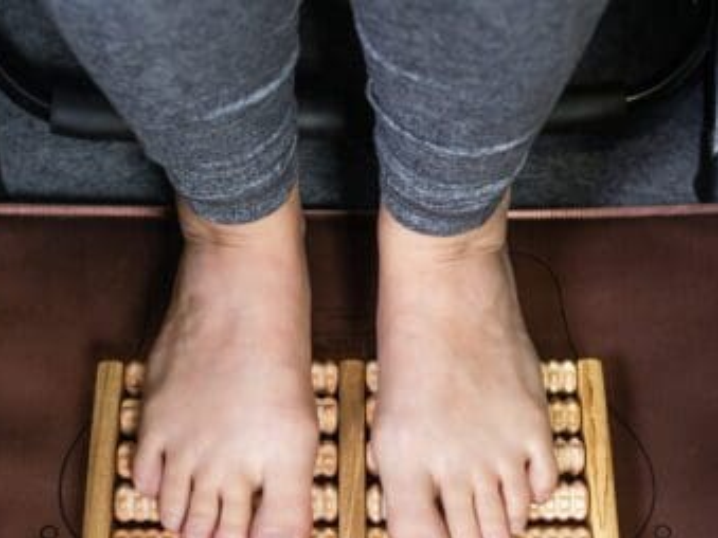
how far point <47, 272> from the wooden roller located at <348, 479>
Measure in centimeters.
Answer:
24.0 cm
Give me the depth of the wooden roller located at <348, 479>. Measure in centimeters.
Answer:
110.3 cm
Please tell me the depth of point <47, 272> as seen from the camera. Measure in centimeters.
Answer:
122.2 cm
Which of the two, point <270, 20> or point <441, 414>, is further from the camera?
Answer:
point <441, 414>
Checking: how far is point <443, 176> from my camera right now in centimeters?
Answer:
97.2 cm
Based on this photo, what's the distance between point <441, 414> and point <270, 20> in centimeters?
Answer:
25.6 cm
